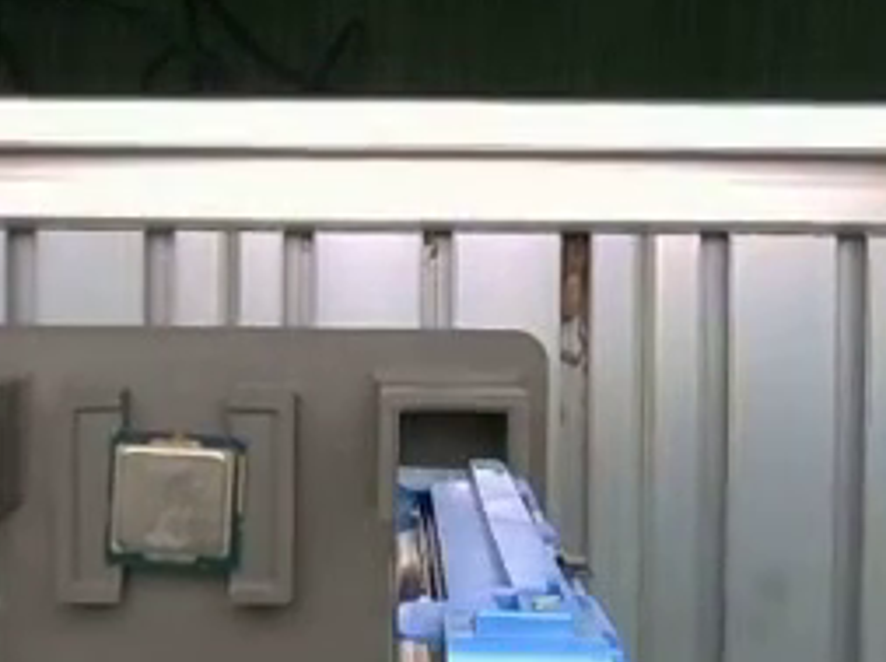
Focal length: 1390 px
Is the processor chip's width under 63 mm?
yes

